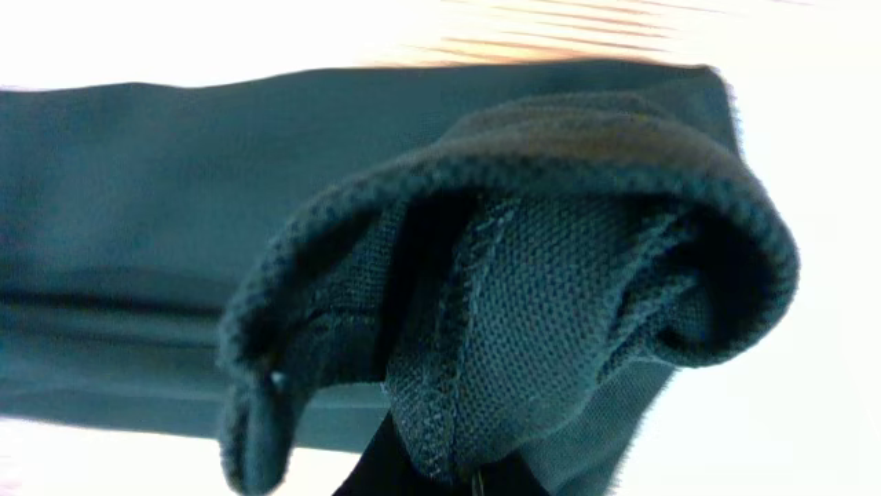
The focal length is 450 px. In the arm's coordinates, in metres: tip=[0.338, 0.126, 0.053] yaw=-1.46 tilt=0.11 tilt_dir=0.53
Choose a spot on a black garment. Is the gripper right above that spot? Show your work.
Black garment: at (530, 252)
Spot straight below the gripper: (445, 288)
Gap right in the image: about 0.016 m
Gap up in the image: about 0.037 m
Image right, in the arm's axes = (cos(yaw), sin(yaw)) = (cos(-1.46), sin(-1.46)) = (0.111, -0.994)
Image up, in the arm's axes = (-sin(yaw), cos(yaw)) = (0.994, 0.111)
Move = gap right * image right + gap up * image up = 0.016 * (0.111, -0.994) + 0.037 * (0.994, 0.111) = (0.039, -0.012) m
Goal = tip + move = (0.338, 0.126) + (0.039, -0.012) = (0.377, 0.114) m
Length of the move = sqrt(0.039^2 + (-0.012)^2) = 0.041 m
Lined up (within 0.02 m)? 0.041 >= 0.02, so no
